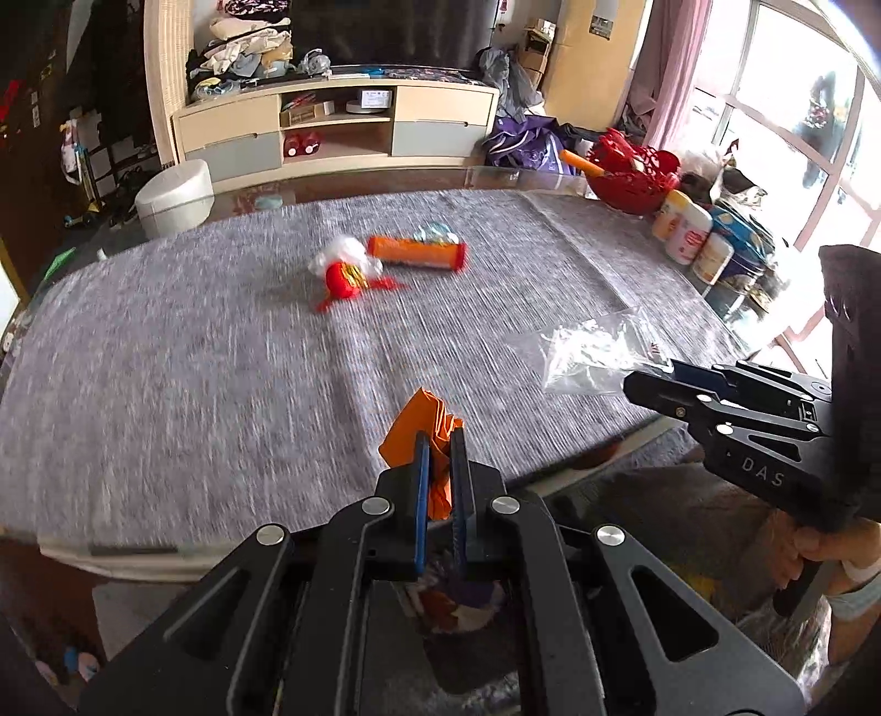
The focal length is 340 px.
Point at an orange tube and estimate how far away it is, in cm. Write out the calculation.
Location: (390, 249)
Opposite edges: (367, 249), (465, 257)
Apparent size = √((465 - 367)² + (257 - 249)²) = 98 px
Actual size ≈ 9.6 cm
Depth = focal length · actual size / apparent size = 340 · 9.6 / 98 = 33.3 cm
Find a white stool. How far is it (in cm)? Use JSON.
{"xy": [175, 200], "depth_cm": 79.0}
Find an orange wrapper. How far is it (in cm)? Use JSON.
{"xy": [427, 413], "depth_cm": 12.5}
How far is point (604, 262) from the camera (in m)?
0.402
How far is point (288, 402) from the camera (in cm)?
22.3
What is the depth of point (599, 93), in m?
1.305
